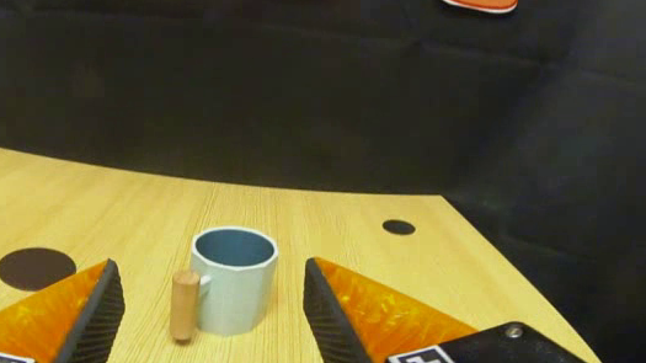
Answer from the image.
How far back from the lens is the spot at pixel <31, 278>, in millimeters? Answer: The spot at pixel <31, 278> sits about 312 millimeters away.
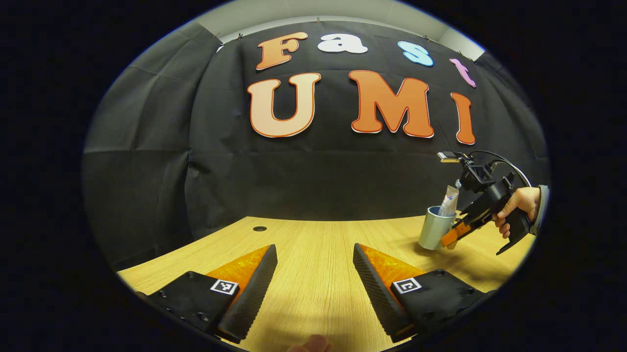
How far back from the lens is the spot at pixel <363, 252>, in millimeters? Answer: The spot at pixel <363, 252> sits about 121 millimeters away.
